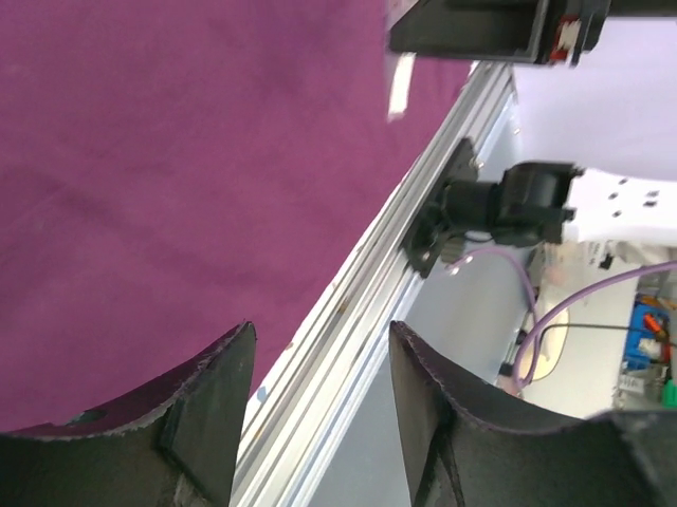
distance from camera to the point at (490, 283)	0.722 metres
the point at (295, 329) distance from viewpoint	0.340 metres
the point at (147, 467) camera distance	0.064 metres
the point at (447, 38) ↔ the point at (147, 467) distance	0.223 metres
